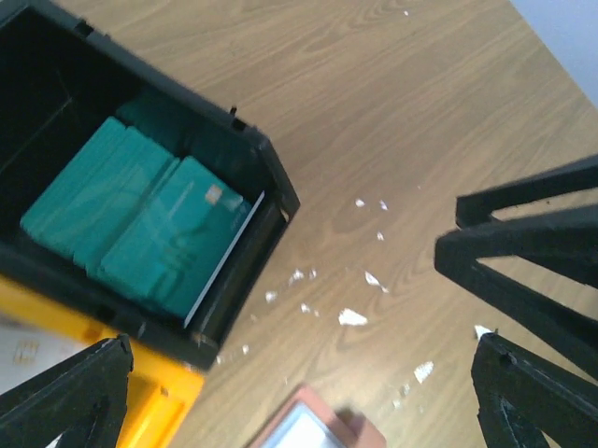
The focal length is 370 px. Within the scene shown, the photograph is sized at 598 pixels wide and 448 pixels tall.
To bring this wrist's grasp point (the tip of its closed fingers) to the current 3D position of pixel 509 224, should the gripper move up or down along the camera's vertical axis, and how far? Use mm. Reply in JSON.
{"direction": "up", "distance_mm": 35}

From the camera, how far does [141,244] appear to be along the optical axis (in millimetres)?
213

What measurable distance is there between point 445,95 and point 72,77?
0.318 m

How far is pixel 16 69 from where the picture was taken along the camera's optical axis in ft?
0.630

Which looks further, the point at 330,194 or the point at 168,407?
the point at 330,194

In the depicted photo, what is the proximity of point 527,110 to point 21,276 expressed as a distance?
46.2cm

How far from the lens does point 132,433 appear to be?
0.565 ft

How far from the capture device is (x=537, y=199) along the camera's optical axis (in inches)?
5.90

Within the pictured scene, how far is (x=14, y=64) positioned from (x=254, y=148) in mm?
132

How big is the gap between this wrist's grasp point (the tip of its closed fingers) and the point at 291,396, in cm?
16.6

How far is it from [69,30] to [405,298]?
0.273 meters

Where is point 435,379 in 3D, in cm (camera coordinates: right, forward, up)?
(10.6, 27.8, -11.6)

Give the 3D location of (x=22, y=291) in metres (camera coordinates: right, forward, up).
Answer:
(-0.109, 0.144, -0.025)

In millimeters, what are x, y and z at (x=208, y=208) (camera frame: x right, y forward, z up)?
(-57, 236, 12)

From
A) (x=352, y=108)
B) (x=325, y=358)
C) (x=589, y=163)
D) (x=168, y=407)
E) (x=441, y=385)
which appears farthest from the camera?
(x=352, y=108)

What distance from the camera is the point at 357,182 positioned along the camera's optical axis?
30.2 cm

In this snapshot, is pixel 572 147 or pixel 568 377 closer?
pixel 568 377

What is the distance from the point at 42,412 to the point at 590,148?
20.70 inches

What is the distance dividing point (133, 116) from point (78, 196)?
58mm

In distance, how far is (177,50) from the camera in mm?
282

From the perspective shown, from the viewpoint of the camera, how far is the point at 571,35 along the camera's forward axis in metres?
0.442

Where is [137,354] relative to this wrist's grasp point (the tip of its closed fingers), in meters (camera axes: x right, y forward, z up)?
(-0.070, 0.063, -0.021)

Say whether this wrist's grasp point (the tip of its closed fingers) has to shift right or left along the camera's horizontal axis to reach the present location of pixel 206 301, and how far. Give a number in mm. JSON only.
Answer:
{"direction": "left", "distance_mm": 50}

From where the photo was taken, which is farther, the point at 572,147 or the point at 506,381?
the point at 572,147

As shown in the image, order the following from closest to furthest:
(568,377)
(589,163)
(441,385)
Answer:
(568,377) → (589,163) → (441,385)

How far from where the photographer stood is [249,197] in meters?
0.247

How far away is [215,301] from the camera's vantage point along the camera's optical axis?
199mm
